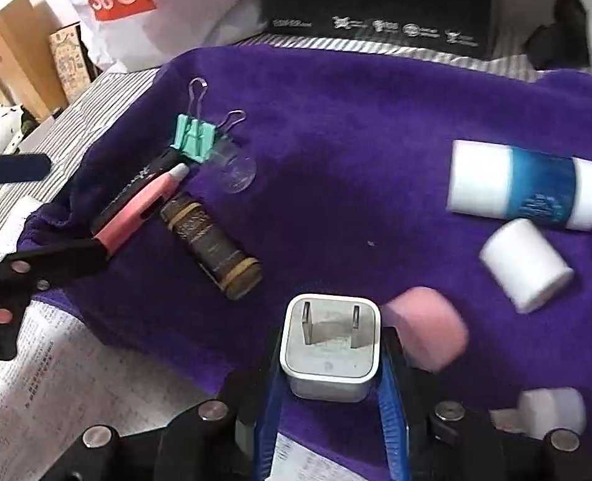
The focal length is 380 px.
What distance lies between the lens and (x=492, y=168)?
15.3cm

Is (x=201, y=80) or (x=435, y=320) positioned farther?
(x=201, y=80)

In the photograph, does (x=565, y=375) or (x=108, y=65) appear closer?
(x=565, y=375)

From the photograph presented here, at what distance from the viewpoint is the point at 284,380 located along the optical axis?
0.338ft

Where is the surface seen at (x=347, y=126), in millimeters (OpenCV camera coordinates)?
(32, -73, 235)

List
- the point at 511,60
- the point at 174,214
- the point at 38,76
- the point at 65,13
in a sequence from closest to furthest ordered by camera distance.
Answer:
the point at 174,214 < the point at 511,60 < the point at 65,13 < the point at 38,76

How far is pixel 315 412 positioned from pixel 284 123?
0.600 ft

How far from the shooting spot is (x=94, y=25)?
32.3 centimetres

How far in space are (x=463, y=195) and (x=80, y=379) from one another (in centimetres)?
22.5

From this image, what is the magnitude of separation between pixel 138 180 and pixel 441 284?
196 mm

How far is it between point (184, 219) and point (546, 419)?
19.7 centimetres

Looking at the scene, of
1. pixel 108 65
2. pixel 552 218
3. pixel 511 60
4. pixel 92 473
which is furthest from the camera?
pixel 108 65

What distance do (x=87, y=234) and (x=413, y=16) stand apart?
0.293m

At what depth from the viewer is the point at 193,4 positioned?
29.6cm

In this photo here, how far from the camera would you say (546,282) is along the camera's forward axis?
0.407 feet

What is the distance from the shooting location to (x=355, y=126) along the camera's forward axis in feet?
0.766

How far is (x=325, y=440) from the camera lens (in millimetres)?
139

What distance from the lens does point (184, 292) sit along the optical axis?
0.194 metres

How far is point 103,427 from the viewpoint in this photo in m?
0.071

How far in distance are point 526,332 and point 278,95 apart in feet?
0.722

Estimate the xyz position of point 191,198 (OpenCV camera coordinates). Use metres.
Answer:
(-0.062, -0.025, 0.222)

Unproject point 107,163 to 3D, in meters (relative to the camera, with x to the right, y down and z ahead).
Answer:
(-0.135, -0.054, 0.246)

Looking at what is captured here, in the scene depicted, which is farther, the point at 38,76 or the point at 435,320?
the point at 38,76
